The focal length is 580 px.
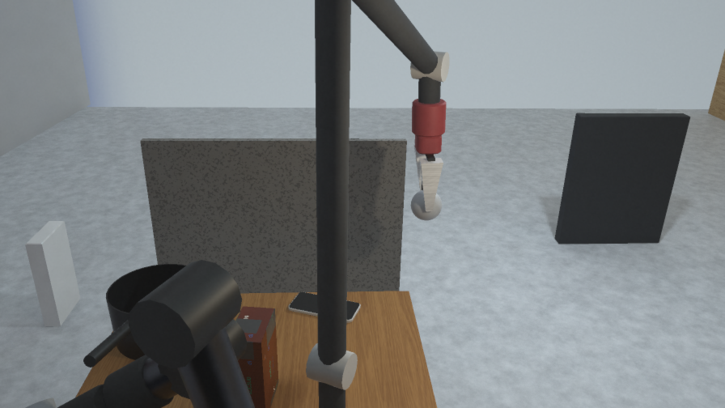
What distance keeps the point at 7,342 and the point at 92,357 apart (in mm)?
1536

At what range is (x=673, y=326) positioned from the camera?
2348 millimetres

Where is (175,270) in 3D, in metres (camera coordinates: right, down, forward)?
(-0.423, 0.151, 1.303)

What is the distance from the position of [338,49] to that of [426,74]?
1.464ft

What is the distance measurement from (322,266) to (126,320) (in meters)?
0.504

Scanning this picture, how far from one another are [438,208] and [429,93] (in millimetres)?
245

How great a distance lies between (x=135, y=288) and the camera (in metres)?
1.281

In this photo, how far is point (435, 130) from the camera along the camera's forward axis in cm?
114.0

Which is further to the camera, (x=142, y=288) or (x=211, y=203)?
(x=211, y=203)

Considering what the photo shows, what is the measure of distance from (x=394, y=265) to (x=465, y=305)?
2.939 feet

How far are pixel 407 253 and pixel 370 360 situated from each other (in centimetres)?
170.7

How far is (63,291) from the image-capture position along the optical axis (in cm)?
229.5

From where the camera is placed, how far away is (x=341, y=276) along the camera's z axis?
814mm

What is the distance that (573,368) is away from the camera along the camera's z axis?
209.7 cm

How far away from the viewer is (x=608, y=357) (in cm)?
216.0

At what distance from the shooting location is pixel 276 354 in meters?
1.081

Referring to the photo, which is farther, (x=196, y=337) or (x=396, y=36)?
(x=396, y=36)

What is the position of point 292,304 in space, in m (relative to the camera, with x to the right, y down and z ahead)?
(-0.164, 0.236, 1.349)

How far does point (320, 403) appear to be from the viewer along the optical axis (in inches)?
35.72

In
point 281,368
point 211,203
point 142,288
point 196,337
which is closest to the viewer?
point 196,337

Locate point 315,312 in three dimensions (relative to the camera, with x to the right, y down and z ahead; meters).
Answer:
(-0.109, 0.248, 1.323)

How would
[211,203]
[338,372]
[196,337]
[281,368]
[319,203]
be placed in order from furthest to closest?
[211,203] > [281,368] > [338,372] > [319,203] > [196,337]

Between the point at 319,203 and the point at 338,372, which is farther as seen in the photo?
the point at 338,372
